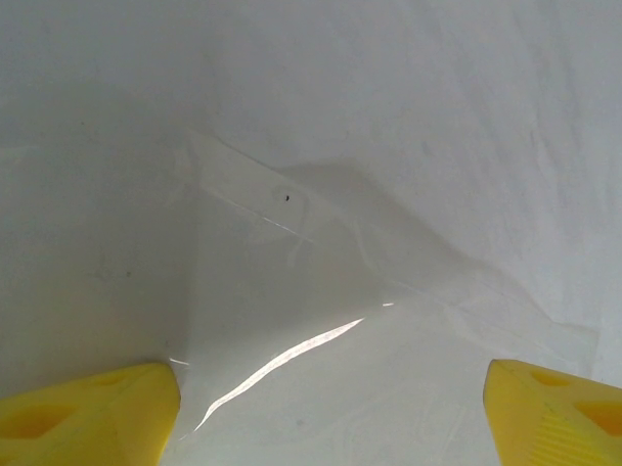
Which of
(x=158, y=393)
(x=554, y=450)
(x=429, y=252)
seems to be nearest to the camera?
(x=554, y=450)

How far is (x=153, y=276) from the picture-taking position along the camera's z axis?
0.276ft

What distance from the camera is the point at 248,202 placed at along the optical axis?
8.7 cm

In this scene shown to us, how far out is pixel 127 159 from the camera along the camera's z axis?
0.077 m

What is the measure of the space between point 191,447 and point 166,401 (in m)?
0.016

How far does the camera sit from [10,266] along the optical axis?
2.93 inches

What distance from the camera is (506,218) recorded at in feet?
0.381

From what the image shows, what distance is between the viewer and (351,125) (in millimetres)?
91

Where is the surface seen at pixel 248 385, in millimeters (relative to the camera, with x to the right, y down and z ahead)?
(-15, 38, 99)

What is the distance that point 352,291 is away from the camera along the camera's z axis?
103 mm

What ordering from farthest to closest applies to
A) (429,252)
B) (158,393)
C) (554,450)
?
(429,252)
(158,393)
(554,450)

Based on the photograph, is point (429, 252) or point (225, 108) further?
point (429, 252)

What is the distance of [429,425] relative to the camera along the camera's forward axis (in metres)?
0.128

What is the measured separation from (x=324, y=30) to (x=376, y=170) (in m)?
0.033

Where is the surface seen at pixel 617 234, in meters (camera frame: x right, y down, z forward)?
(0.109, 0.001, 0.138)

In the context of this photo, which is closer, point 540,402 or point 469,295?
point 540,402

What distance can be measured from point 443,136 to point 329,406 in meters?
0.078

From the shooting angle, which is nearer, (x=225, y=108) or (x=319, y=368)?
(x=225, y=108)

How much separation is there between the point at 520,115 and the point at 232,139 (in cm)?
7.9

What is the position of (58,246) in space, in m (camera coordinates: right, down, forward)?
(-0.048, 0.003, 0.076)

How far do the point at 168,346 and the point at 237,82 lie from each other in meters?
0.059

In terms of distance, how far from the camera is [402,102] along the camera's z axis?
0.308ft
